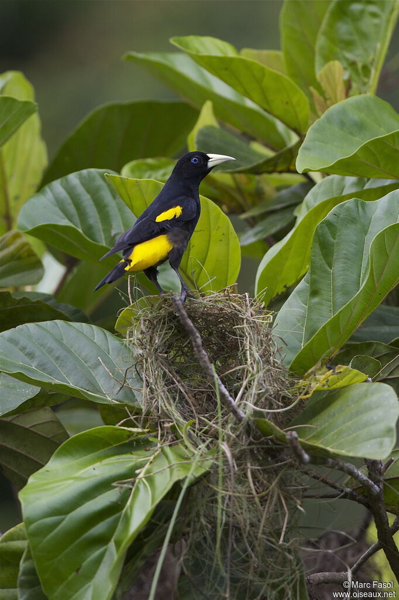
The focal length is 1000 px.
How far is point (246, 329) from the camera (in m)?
1.099
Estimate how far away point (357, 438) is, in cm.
96.7
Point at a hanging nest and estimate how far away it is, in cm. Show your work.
Location: (241, 454)
Endpoints: (193, 299), (258, 596)
Size in the image = sqrt((258 - 193)^2 + (596 - 299)^2) = 304 px
Real size: about 31.5 cm
Depth = focal length * real size / size in the image = 1000 * 31.5 / 304 = 103.6 cm
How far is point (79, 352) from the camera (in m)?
1.174
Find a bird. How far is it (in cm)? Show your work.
Location: (165, 222)
Endpoints: (95, 290), (208, 153)
Size in the image = sqrt((208 - 95)^2 + (290 - 153)^2) = 178 px
Real size: about 22.0 cm
Depth = focal length * real size / size in the image = 1000 * 22.0 / 178 = 123.6 cm
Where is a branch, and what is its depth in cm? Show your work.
Location: (206, 360)
Endpoints: (172, 297), (239, 422)
Size in the image = sqrt((239 - 172)^2 + (422 - 297)^2) = 142 px
Real size: about 14.5 cm
Depth = focal length * real size / size in the image = 1000 * 14.5 / 142 = 102.1 cm
